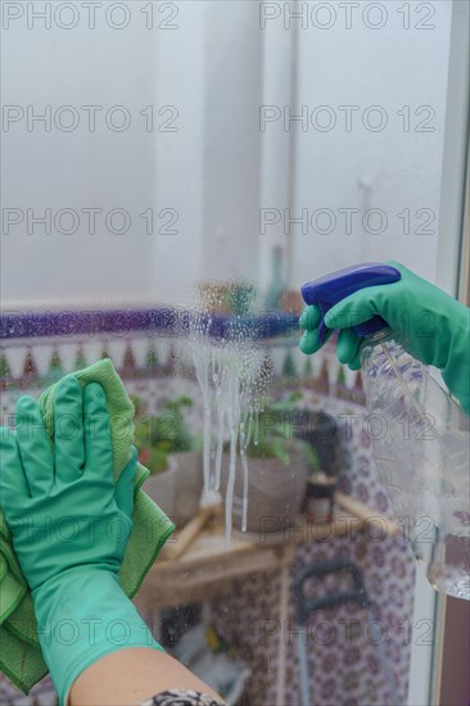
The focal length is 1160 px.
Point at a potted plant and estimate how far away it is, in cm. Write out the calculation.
Position in the image: (274, 471)
Edge pixels: (262, 530), (289, 396)
Size in pixels = √((289 − 262)² + (530 − 396)²) = 137 px
Real size ≈ 30.4 cm
Depth = focal length × real size / size in pixels = 1160 × 30.4 / 137 = 257.4 cm
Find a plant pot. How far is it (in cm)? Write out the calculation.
Position in the image: (269, 492)
Edge pixels: (234, 505), (307, 478)
Size in pixels = √((307 − 234)² + (505 − 478)²) = 78 px
Real size ≈ 17.3 cm
Depth = focal length × real size / size in pixels = 1160 × 17.3 / 78 = 257.3 cm
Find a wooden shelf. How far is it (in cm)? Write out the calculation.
Position in the image: (243, 555)
Edge pixels: (135, 598), (376, 514)
Size in pixels = √((376 − 135)² + (598 − 514)²) = 255 px
Real size ≈ 56.1 cm
Depth = focal length × real size / size in pixels = 1160 × 56.1 / 255 = 255.2 cm
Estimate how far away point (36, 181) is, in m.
2.252
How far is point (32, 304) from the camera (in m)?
2.274
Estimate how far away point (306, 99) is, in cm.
242.9
